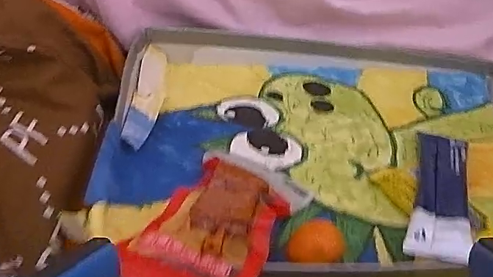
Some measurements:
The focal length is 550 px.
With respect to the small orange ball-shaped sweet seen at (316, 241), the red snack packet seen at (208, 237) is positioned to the left in the frame.
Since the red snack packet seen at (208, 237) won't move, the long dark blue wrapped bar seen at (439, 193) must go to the left in the image to meet it.
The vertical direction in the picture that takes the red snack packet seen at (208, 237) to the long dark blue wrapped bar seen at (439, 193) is up.
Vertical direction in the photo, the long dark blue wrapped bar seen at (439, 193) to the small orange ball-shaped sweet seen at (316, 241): down.
